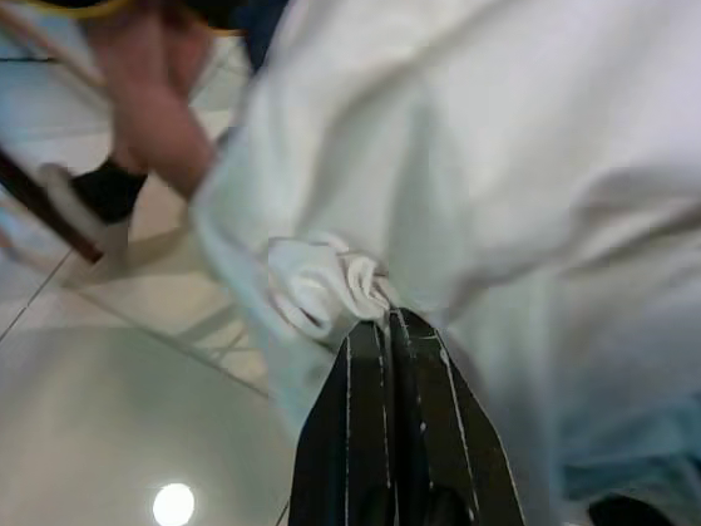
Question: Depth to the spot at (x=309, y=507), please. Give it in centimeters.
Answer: roughly 6.6 centimeters

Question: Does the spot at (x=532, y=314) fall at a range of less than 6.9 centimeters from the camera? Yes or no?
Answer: no

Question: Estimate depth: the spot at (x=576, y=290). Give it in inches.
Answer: roughly 3.8 inches

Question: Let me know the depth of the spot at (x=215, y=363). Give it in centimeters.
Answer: roughly 85.1 centimeters

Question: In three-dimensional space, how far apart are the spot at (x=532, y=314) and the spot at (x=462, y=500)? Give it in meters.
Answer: roughly 0.042 meters

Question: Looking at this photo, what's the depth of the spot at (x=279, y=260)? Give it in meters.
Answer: roughly 0.116 meters

